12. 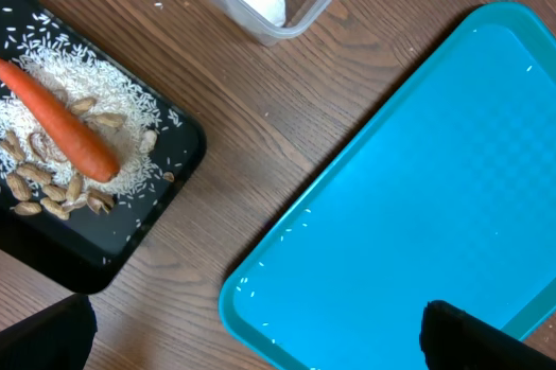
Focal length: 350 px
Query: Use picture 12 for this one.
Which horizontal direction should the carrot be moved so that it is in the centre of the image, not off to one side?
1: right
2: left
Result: 1: right
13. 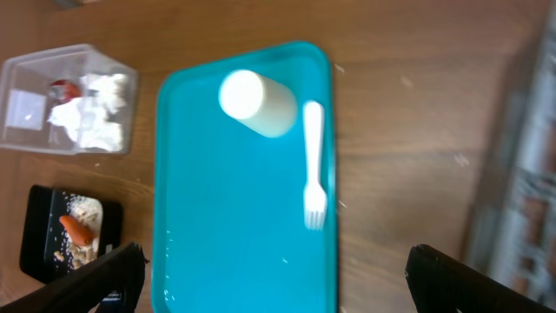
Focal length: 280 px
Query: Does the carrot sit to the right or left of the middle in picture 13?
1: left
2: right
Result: 1: left
